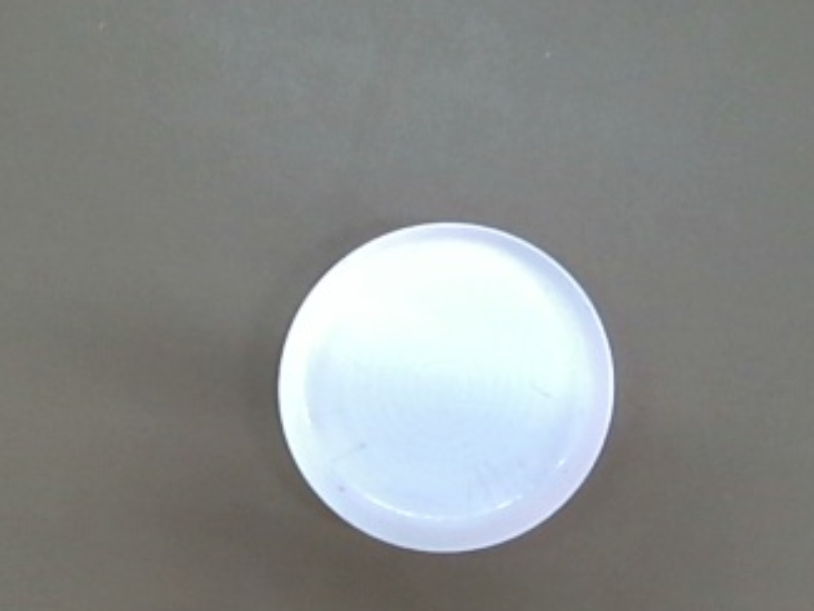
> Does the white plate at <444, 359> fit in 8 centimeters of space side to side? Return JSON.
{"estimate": false}
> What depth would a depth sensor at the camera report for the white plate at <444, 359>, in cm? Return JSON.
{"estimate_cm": 54.6}
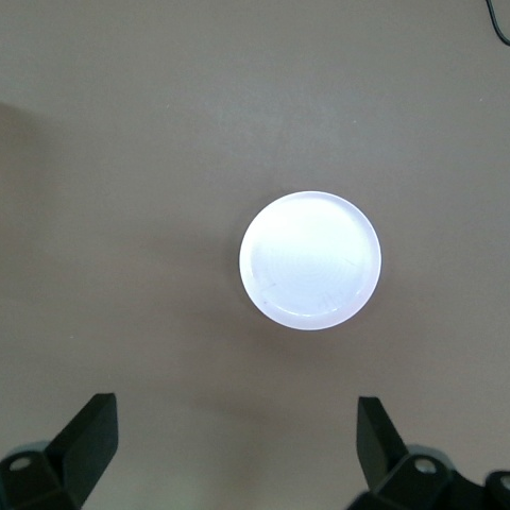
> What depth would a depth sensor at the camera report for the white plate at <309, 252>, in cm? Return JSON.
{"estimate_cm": 55.0}
